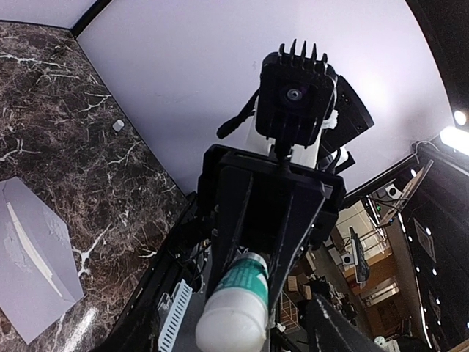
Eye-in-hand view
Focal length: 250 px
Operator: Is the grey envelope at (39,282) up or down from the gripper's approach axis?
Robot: down
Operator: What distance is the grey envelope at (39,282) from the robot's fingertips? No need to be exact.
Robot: 334 millimeters
